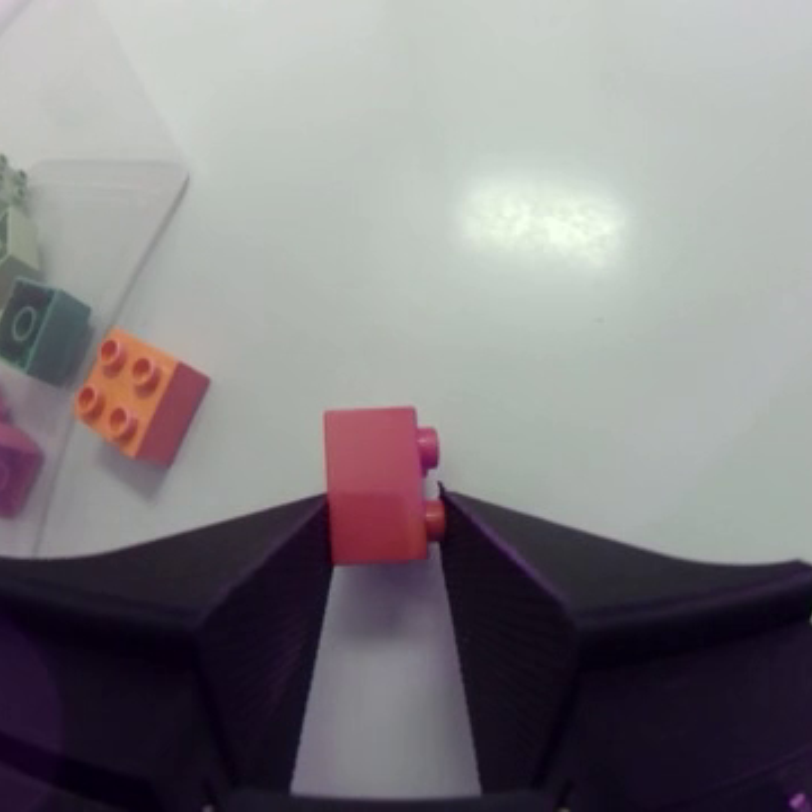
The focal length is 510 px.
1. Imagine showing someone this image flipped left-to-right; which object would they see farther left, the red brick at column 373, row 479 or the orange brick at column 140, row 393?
the red brick
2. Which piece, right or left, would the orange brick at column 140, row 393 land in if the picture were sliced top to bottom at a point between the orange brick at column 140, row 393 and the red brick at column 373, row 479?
left
